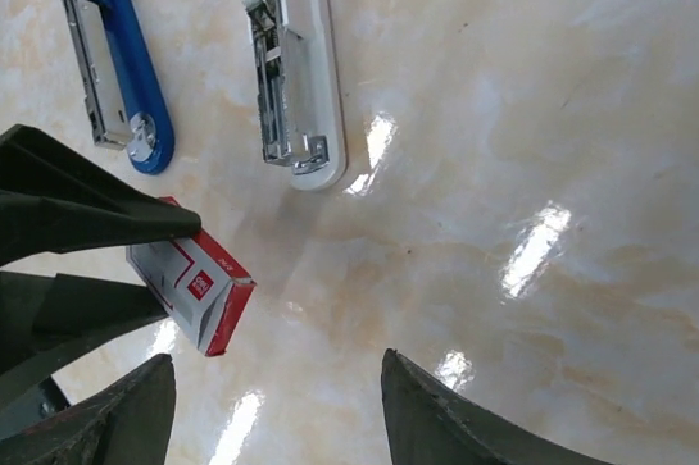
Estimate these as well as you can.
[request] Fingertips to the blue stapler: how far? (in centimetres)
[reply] approximately 21.9 centimetres
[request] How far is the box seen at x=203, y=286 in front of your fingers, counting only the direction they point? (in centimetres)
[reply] approximately 5.3 centimetres
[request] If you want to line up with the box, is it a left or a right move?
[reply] left
